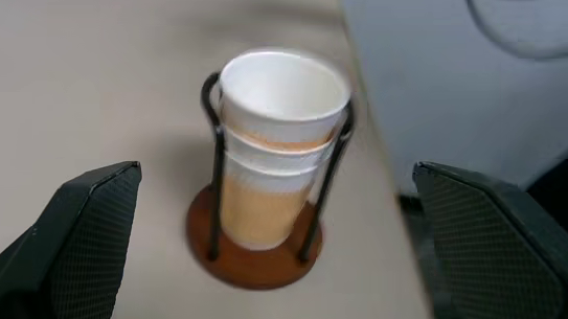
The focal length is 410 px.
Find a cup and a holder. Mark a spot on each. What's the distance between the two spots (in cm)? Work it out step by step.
Cup: at (286, 99), depth ≈ 26.2 cm
Holder: at (273, 268), depth ≈ 28.7 cm
Offset across the image ≈ 11.5 cm
Depth offset = 28.7 − 26.2 = 2.5 cm
Straight-line distance = √(offset across the image² + depth offset²) = √(11.5² + 2.5²) = 11.8 cm
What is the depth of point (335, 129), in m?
0.233
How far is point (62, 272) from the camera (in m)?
0.062
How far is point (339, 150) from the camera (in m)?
0.253
